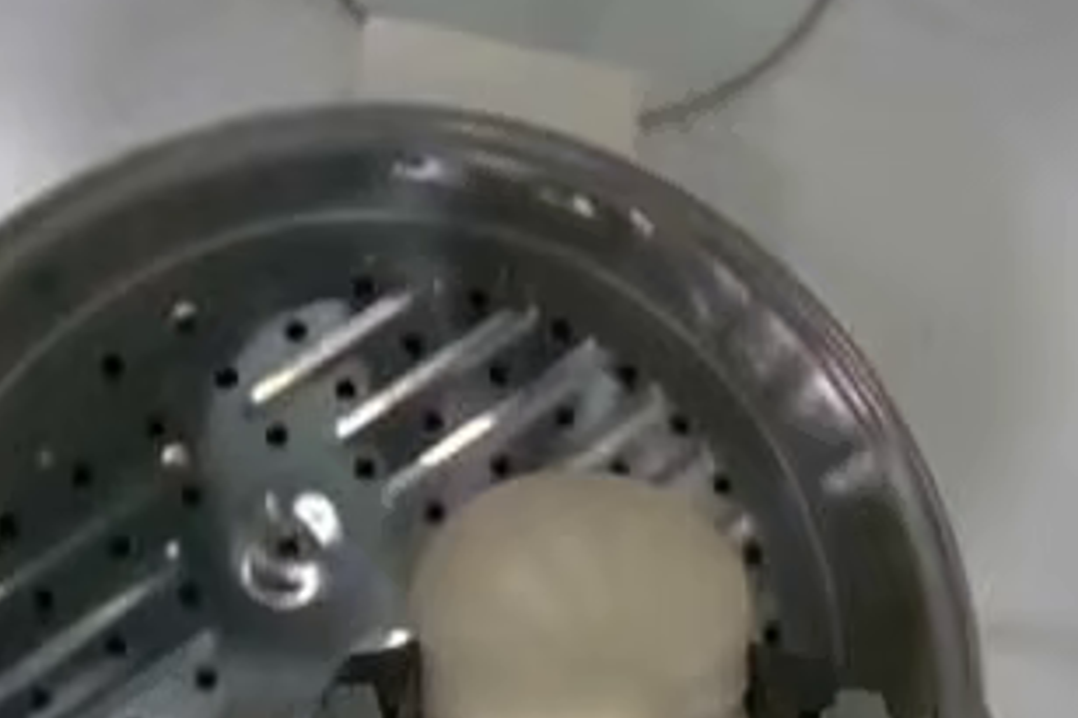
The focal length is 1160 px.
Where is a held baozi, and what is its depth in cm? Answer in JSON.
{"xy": [586, 625], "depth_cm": 22.9}
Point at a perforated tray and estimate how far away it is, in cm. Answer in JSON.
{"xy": [152, 628], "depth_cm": 33.1}
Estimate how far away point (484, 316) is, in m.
0.362
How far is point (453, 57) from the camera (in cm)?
32.5
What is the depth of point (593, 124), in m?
0.325
